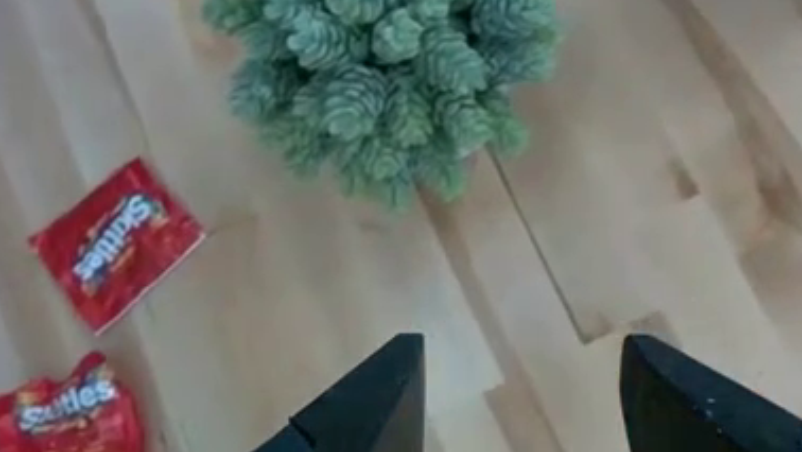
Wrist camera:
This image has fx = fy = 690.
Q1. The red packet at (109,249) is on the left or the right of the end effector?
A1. Looks like left.

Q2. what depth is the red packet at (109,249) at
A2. Estimated at 15 inches.

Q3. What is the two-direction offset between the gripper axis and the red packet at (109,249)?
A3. The gripper should go 9 inches left and 3 inches down.

